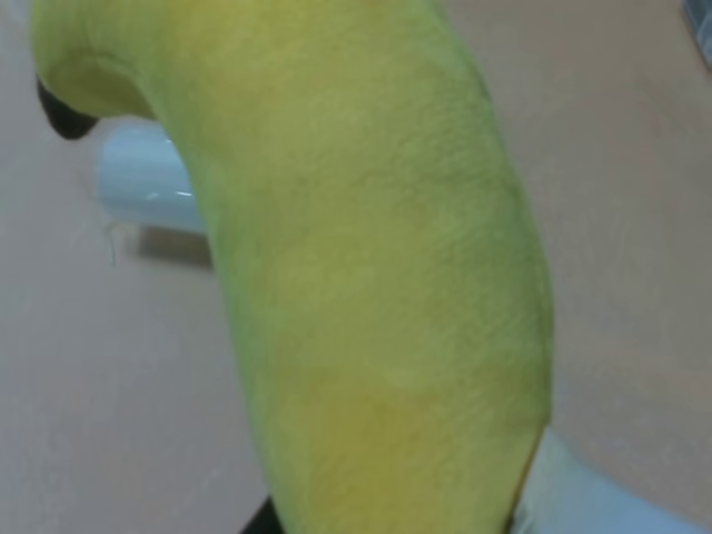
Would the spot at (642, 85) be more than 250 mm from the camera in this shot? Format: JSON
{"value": true}

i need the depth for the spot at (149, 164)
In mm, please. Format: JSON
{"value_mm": 300}

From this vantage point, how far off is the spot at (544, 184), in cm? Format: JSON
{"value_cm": 32.0}

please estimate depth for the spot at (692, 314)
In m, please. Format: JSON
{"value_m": 0.290}

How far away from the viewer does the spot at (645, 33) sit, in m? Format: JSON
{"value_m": 0.335}

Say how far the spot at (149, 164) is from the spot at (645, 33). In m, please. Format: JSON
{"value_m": 0.245}

